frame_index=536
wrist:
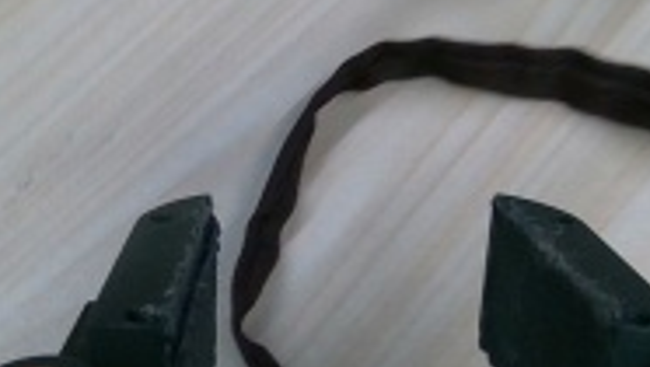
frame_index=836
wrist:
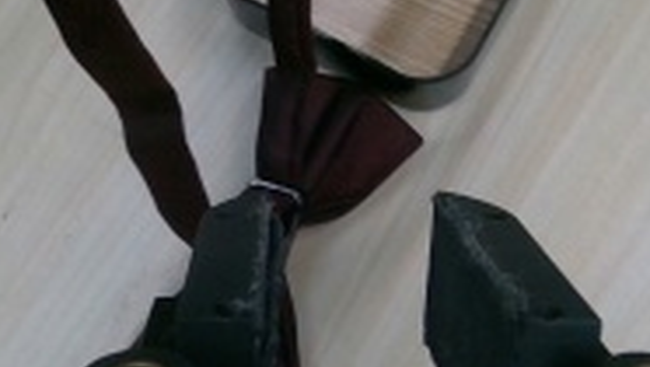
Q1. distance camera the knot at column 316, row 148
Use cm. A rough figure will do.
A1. 26 centimeters

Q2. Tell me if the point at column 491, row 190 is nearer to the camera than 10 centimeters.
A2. no

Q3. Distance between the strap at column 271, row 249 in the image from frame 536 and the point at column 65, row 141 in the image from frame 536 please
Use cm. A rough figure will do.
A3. 5 centimeters

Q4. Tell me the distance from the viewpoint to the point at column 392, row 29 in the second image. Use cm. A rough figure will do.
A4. 27 centimeters

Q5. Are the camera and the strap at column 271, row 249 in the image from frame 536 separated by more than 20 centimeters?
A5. no

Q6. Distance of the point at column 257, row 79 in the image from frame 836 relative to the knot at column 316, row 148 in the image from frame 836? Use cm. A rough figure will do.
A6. 4 centimeters

